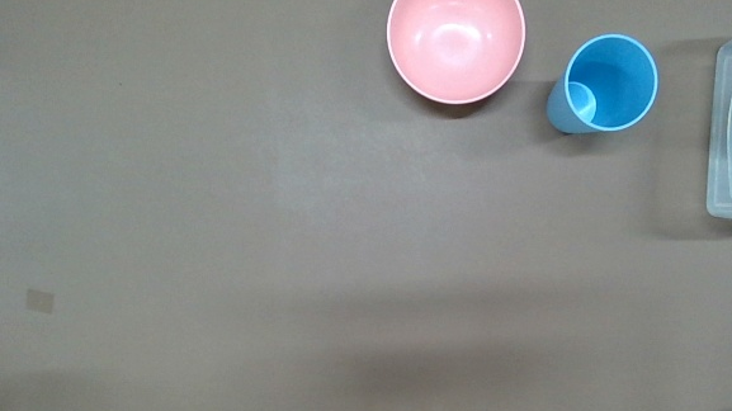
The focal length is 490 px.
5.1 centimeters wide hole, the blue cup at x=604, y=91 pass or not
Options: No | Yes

No

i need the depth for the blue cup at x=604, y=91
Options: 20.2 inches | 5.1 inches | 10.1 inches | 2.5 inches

20.2 inches

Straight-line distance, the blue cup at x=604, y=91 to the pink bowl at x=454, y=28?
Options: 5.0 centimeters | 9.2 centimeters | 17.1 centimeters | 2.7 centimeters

17.1 centimeters

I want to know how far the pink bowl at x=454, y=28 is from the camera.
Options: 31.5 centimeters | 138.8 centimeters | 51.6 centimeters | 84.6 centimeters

51.6 centimeters

